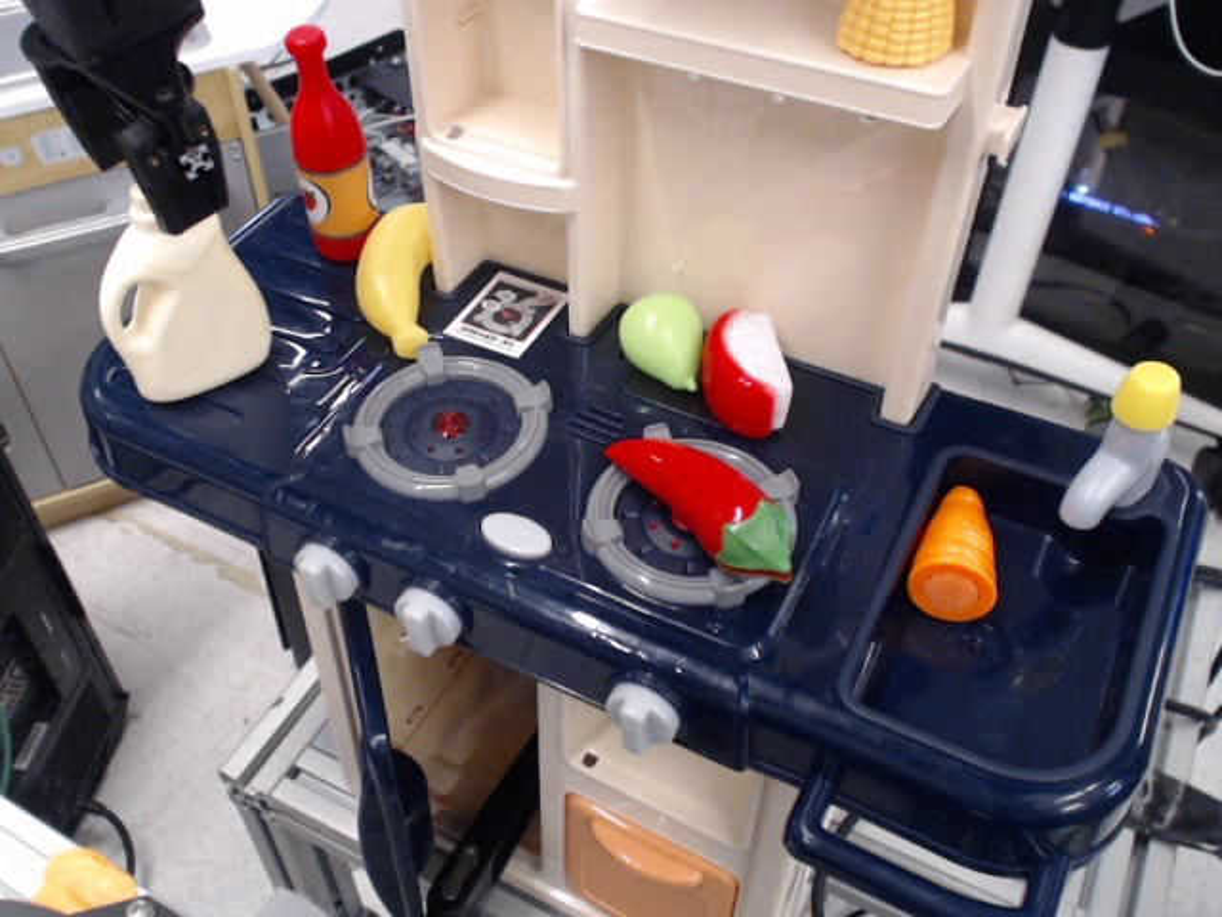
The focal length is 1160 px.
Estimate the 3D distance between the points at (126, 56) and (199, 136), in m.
0.033
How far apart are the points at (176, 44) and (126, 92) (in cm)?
2.7
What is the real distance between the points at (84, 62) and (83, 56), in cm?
0.2
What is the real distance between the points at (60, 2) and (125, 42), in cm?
2.6
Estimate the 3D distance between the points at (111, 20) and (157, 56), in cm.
1.7
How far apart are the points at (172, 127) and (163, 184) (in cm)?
2.6
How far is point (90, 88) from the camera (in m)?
0.442
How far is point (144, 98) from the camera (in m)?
0.381
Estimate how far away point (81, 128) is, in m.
0.447
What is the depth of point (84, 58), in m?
0.386
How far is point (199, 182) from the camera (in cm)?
42.9
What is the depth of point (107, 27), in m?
0.384
